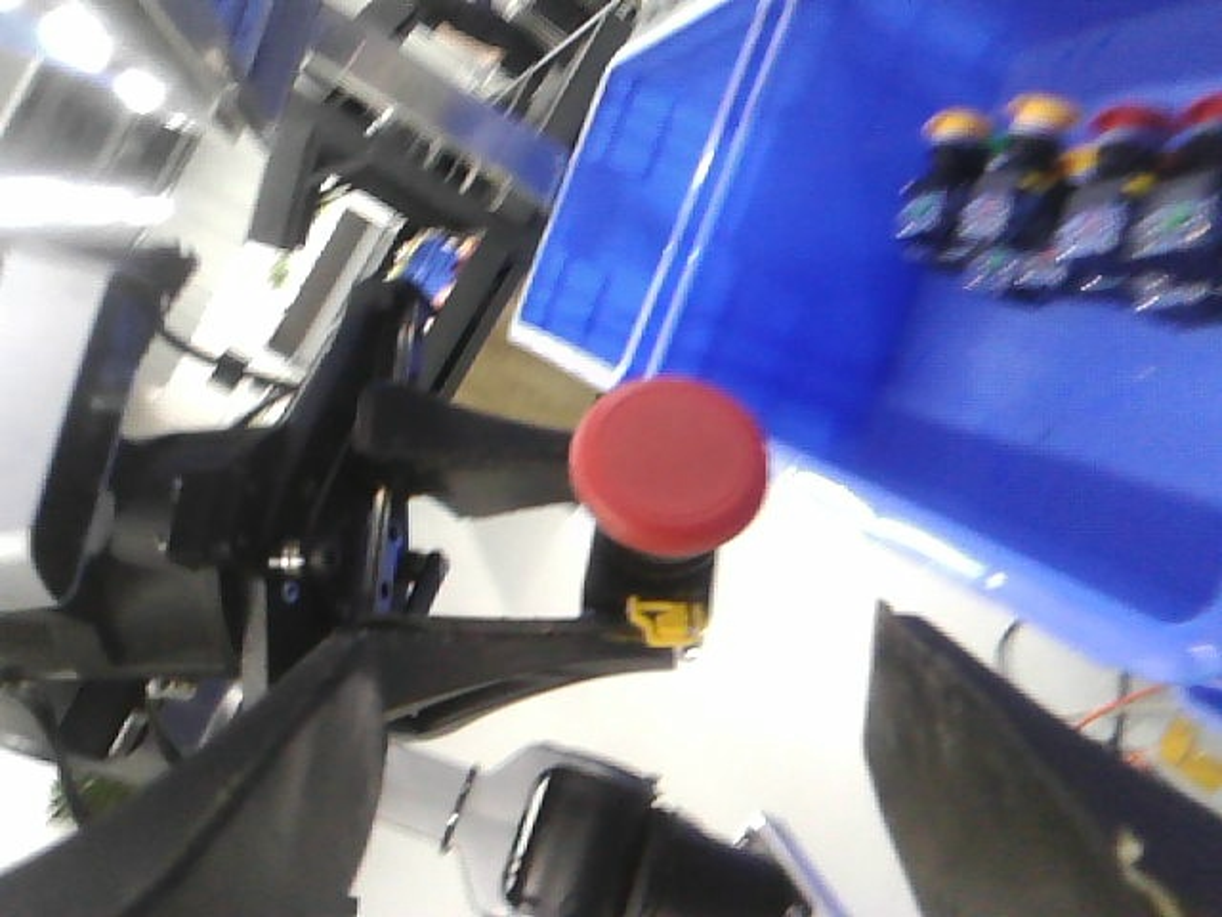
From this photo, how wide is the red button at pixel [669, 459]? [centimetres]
3.7 centimetres
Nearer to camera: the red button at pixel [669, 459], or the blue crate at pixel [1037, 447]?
the red button
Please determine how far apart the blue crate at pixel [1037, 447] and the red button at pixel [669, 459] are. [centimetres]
39.4 centimetres
